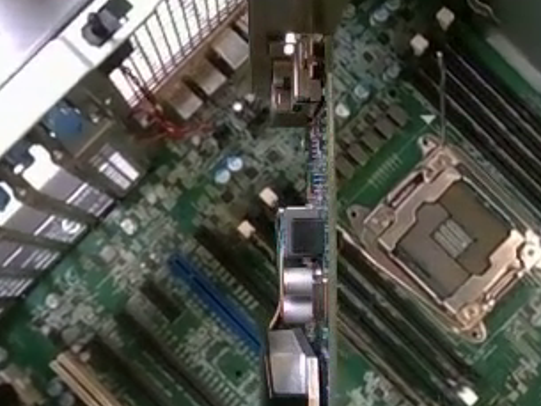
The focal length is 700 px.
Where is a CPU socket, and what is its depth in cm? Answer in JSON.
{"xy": [439, 234], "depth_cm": 38.0}
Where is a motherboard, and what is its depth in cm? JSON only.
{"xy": [525, 309], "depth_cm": 38.0}
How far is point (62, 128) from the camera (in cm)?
26.2
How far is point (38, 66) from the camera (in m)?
0.235
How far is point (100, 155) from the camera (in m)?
0.295
